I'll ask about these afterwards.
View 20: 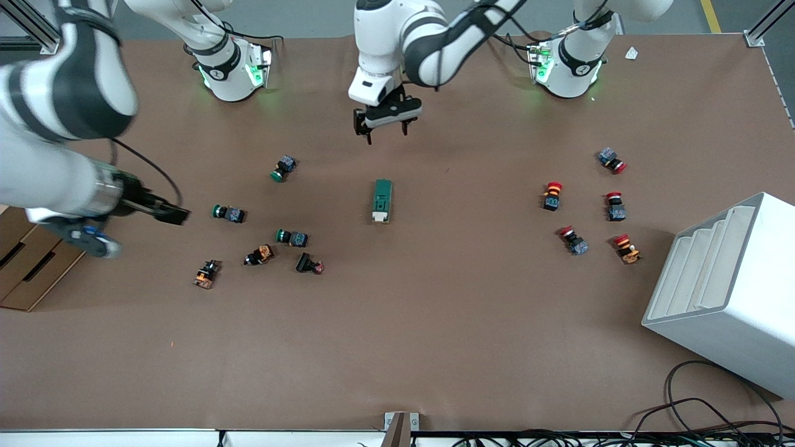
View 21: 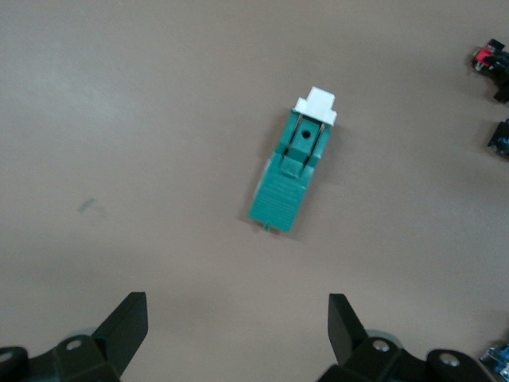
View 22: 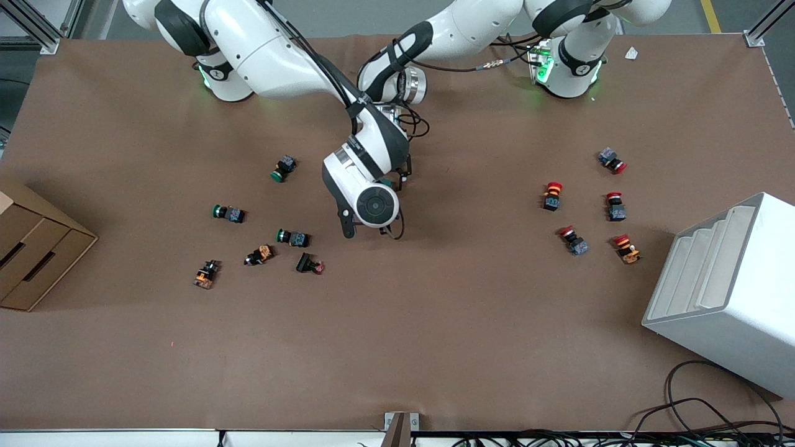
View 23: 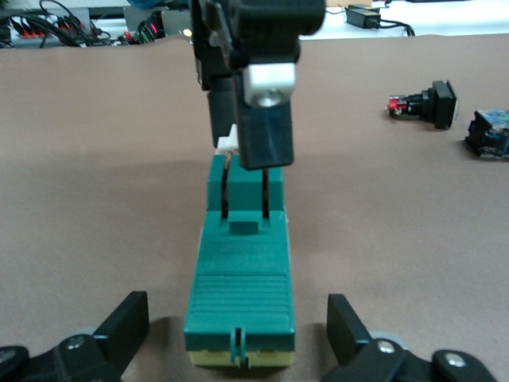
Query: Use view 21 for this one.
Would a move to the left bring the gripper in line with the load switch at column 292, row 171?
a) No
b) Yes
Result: a
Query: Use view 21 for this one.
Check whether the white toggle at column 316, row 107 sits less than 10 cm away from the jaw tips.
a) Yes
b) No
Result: b
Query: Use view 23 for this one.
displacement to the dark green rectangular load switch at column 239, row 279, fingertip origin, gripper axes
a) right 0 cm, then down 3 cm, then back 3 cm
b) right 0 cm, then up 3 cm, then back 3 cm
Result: b
